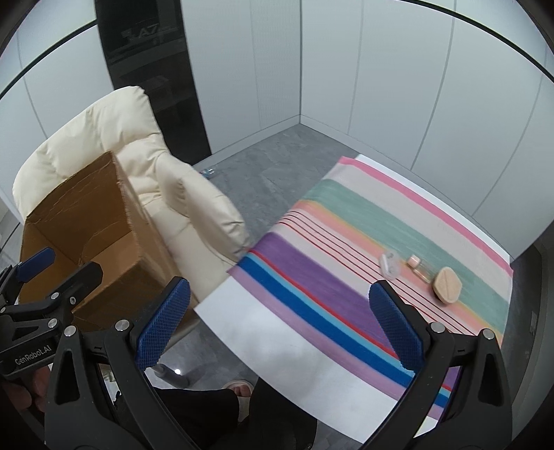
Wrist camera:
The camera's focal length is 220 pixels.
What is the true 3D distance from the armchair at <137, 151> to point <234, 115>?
81.4 cm
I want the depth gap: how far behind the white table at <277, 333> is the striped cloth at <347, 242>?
8.7 cm.
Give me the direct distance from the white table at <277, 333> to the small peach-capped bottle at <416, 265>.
Straight line: 26.7 cm.
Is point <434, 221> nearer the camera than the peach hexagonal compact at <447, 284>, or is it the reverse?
The peach hexagonal compact at <447, 284> is closer to the camera.
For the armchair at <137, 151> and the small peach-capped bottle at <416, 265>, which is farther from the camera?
the armchair
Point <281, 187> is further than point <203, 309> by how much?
By about 81.0 cm.
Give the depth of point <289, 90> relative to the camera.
It's 126.1 cm away.
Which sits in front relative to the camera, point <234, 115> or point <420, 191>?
Going with point <420, 191>.
